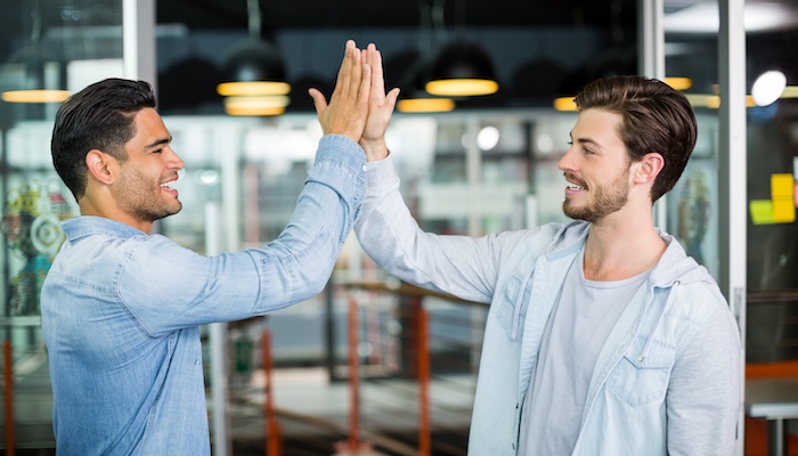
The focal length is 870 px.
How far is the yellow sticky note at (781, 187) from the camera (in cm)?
256.4
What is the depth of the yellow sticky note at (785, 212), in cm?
256.8
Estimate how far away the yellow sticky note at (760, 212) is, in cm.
253.1
